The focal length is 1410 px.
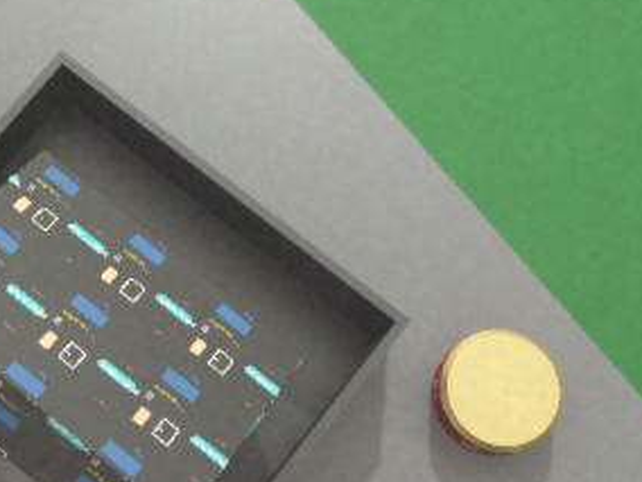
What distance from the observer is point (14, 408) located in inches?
32.38

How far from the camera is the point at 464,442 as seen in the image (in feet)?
3.257

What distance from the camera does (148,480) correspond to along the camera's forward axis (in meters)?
0.820

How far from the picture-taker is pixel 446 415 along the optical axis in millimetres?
985

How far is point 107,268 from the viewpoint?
90.2cm

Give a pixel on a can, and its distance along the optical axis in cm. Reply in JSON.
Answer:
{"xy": [498, 392], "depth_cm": 98.9}

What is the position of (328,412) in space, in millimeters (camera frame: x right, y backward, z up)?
(5, -927, -112)

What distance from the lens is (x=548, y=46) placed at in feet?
6.358

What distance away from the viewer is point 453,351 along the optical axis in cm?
99.5

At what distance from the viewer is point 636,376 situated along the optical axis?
1.846 m
